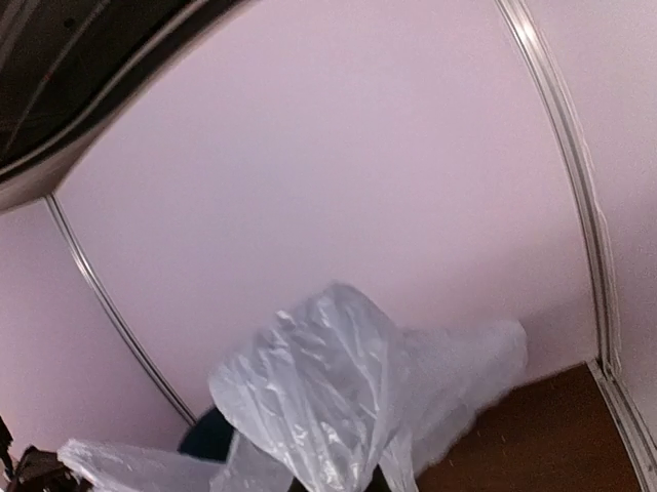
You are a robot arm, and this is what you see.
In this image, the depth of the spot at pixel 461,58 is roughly 473 mm.
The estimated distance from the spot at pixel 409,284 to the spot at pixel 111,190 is 735 mm.
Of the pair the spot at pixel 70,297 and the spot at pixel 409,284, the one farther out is the spot at pixel 70,297.
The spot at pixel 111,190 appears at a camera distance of 742 mm.
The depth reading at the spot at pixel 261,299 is 745 mm.
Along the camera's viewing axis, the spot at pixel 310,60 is 530 mm out.
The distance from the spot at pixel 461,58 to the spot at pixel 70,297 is 1086 mm.
